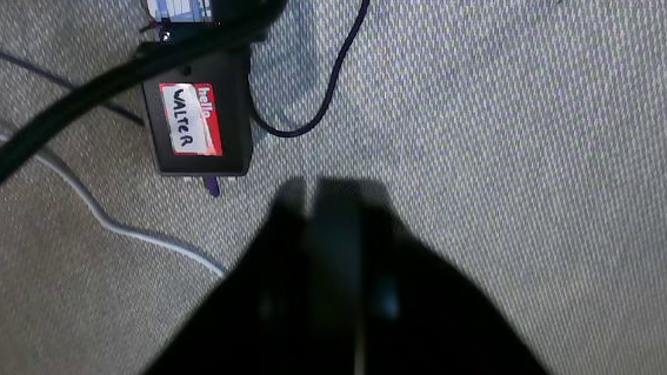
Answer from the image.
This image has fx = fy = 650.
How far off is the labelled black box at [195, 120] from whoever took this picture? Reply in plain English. The labelled black box at [195, 120] lies at roughly 23.8 inches from the camera.
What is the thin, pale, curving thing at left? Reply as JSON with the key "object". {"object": "cable"}
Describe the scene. A black box with a red and white name sticker reading "hello WALTER" sits at the upper left on a grey, textured surface, with dark and pale cables around it. A blurry dark shape, likely part of the gripper, rises from the bottom edge. The right side of the surface is mostly empty.
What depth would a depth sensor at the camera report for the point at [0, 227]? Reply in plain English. The range from the camera to the point at [0, 227] is 28.9 inches.
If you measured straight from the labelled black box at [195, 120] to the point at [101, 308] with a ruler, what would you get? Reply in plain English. A straight line from the labelled black box at [195, 120] to the point at [101, 308] would be 13.1 inches long.
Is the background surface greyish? Yes, the background surface is greyish.
